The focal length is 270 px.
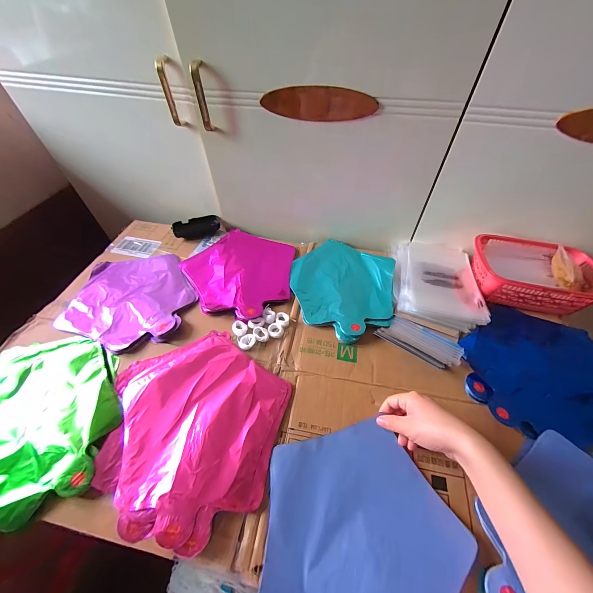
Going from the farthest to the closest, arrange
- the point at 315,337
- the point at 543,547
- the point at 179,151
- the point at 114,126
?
the point at 179,151 > the point at 114,126 > the point at 315,337 > the point at 543,547

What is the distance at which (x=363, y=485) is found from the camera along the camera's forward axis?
0.348m

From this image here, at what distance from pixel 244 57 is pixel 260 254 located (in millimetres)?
385

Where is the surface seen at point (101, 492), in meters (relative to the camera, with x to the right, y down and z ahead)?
(-0.247, 0.248, 0.340)

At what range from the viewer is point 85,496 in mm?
338

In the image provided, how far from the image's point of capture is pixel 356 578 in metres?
0.295

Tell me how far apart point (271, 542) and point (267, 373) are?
20.2cm

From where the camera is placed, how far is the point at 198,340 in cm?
47.8

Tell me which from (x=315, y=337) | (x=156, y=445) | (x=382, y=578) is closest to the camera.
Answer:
(x=382, y=578)

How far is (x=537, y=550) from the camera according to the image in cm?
23.6

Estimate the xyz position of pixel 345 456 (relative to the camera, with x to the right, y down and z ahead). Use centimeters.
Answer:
(6.6, 21.8, 36.7)

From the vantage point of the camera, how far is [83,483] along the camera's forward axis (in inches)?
13.43

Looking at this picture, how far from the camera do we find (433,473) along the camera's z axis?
35.8 centimetres

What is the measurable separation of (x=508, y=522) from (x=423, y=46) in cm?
127.2

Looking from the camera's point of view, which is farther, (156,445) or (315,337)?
(315,337)

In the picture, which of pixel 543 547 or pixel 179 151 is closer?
pixel 543 547

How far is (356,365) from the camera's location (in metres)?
0.448

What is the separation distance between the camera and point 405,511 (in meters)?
0.328

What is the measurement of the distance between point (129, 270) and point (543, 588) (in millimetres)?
745

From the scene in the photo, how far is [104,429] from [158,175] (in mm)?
974

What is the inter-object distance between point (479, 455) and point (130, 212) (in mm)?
1197

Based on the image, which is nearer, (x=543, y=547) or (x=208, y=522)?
(x=543, y=547)

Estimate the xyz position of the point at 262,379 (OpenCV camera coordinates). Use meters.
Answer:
(-0.053, 0.130, 0.422)
